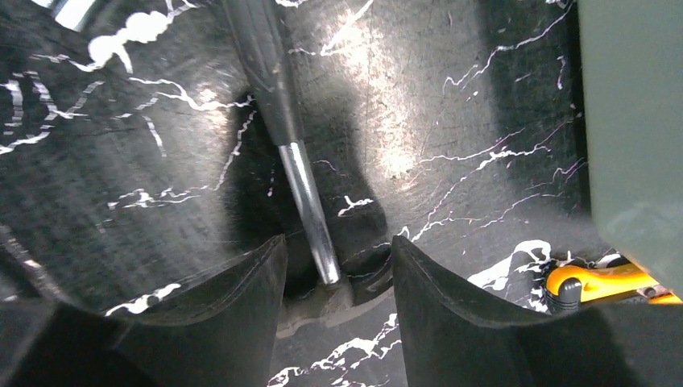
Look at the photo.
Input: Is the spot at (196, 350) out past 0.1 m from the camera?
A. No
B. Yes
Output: A
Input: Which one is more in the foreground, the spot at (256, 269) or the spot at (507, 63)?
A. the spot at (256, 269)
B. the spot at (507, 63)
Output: A
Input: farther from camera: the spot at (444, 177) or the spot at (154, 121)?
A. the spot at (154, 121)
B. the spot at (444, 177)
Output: B
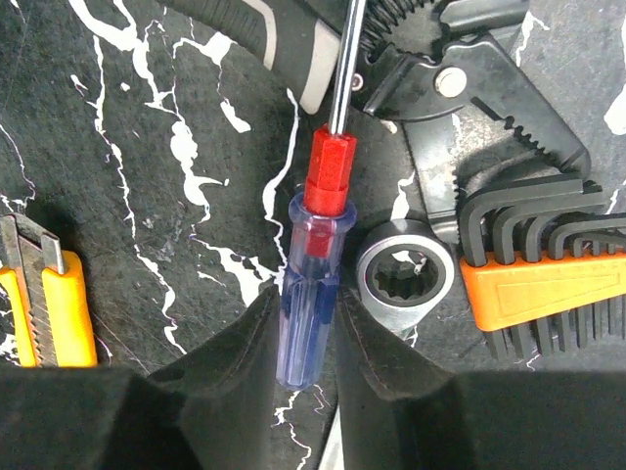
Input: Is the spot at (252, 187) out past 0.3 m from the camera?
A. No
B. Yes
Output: A
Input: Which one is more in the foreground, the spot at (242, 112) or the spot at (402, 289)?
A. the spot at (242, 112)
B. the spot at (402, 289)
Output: A
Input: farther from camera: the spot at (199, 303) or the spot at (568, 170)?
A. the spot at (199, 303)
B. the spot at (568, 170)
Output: A
